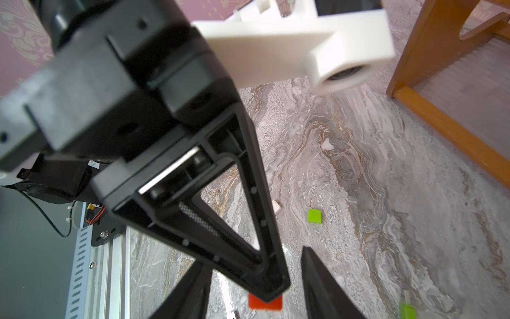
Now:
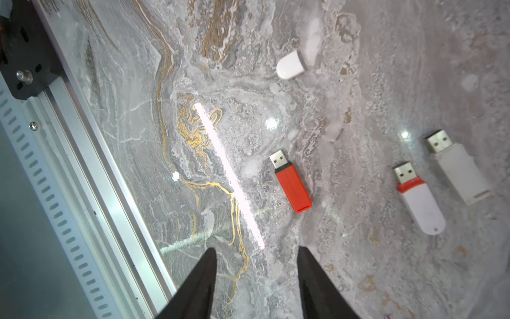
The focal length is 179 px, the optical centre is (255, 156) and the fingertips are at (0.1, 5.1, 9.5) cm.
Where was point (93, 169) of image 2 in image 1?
[113, 305]
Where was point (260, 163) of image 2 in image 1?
out of view
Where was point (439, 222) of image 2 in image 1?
out of view
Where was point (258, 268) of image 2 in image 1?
out of view
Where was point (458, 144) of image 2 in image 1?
out of view
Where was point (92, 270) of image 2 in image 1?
out of view
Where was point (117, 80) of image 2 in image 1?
[152, 243]
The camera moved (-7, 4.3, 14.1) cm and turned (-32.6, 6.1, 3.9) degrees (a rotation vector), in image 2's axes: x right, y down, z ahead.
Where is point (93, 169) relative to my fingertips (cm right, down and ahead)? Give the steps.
In image 1: (113, 305)
Lens distortion: small, but non-square pixels can throw off triangulation
Depth ≈ 20.5 cm
Right of the camera = (x - centre x) · depth / focal length = (93 - 255) · 20.5 / 179 = -18.6 cm
Down from the camera = (y - centre y) · depth / focal length = (169 - 156) · 20.5 / 179 = 1.5 cm
From the fingertips = (right, down, depth) - fingertips = (-18.6, 1.5, 20.5) - (0.1, 5.1, 9.5) = (-18.7, -3.6, 11.0) cm
Would closing now pinch that exact spot? no
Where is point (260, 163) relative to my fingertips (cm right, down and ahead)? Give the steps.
In image 1: out of view, so can't triangulate
Depth ≈ 16.5 cm
Right of the camera = (x - centre x) · depth / focal length = (260 - 255) · 16.5 / 179 = 0.5 cm
Down from the camera = (y - centre y) · depth / focal length = (163 - 156) · 16.5 / 179 = 0.6 cm
From the fingertips = (right, down, depth) - fingertips = (0.5, 0.6, 16.5) - (0.1, 5.1, 9.5) = (0.4, -4.5, 7.0) cm
Would closing now pinch that exact spot? no
